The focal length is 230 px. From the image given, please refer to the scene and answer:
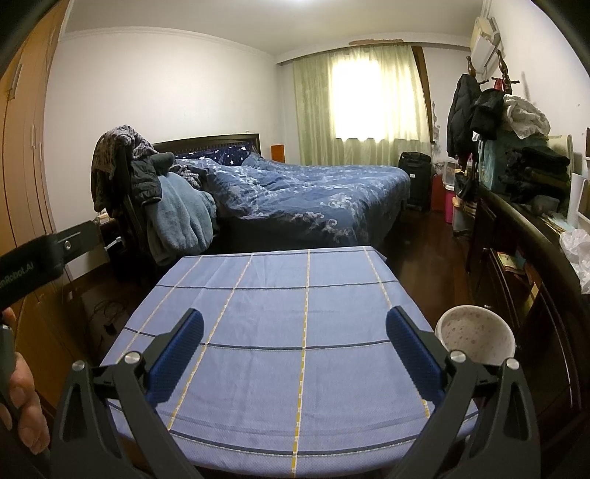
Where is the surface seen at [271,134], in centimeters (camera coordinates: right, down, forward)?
(-40.6, -179.1, 335.8)

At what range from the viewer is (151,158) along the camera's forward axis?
766 mm

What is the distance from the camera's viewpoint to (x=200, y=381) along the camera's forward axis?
0.844ft

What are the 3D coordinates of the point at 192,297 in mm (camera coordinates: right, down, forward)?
(-227, 115, 451)

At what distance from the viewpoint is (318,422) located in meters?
0.203

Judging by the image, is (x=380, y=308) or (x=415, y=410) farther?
(x=380, y=308)

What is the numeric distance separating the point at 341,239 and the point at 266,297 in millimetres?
391

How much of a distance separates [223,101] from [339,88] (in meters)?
1.729

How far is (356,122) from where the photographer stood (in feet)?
9.634

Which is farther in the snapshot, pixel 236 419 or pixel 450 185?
pixel 450 185

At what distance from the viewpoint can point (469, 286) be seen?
3.741ft

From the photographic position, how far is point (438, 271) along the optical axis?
1.357 metres

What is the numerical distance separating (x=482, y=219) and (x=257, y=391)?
1.433 meters

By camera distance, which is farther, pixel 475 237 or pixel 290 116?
pixel 290 116

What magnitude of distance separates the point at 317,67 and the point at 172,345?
13.122ft

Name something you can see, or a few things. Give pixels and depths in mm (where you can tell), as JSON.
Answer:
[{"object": "white speckled bin", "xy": [476, 337], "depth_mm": 432}, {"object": "crumpled white plastic bag", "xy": [577, 254]}, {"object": "dark sideboard", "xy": [524, 236]}]

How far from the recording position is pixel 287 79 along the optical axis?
10.350 feet

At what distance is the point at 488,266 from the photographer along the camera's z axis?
32.00 inches
